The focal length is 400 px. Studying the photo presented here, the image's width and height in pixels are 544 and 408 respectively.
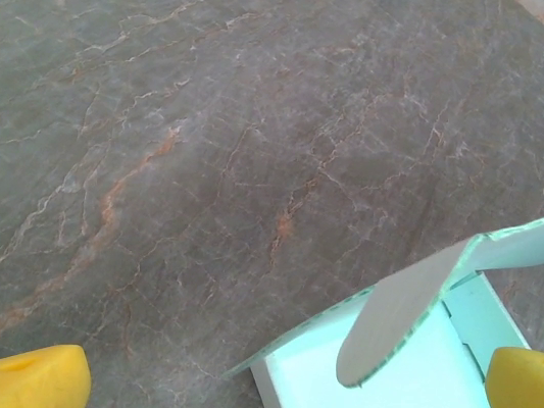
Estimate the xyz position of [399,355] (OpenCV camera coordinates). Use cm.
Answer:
(8.1, 9.6, 24.8)

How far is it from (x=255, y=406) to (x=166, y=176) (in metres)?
0.153

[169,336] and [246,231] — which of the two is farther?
[246,231]

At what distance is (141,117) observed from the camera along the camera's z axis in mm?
291

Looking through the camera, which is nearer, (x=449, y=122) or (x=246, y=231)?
(x=246, y=231)

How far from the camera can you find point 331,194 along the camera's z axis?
11.97 inches

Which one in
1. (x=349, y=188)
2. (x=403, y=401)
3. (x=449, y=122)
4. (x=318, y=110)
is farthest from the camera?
(x=449, y=122)

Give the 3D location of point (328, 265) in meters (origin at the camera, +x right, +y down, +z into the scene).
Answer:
(0.038, 0.042, 0.271)

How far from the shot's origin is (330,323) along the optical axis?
0.245m

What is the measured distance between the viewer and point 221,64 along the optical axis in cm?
34.3

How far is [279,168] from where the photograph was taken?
30.2 centimetres

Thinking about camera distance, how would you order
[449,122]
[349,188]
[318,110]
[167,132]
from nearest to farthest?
[167,132], [349,188], [318,110], [449,122]

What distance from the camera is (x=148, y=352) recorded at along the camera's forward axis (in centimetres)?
21.3

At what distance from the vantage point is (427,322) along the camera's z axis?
265 millimetres

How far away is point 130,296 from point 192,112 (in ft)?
0.482

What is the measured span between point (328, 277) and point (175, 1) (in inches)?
11.12

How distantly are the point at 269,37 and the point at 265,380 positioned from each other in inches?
11.92

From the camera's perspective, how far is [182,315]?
0.748ft

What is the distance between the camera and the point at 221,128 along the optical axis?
1.008 ft

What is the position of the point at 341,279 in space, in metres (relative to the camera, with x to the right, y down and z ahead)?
(0.047, 0.051, 0.268)

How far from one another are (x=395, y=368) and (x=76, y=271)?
19.8 centimetres

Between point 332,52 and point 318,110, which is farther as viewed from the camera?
point 332,52

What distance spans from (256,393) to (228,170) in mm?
148
